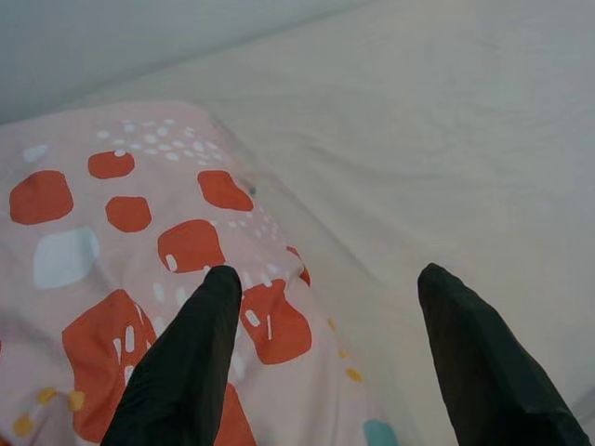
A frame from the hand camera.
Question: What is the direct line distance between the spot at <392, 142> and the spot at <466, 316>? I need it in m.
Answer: 0.519 m or so.

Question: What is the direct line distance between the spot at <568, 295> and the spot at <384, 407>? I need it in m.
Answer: 0.232 m or so.

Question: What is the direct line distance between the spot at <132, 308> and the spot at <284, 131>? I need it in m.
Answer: 0.432 m or so.

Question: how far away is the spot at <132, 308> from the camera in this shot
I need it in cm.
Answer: Roughly 24.4 cm.

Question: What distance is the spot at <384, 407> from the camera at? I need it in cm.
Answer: The spot at <384, 407> sits about 33.4 cm away.

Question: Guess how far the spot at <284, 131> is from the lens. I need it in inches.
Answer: 24.2 in.

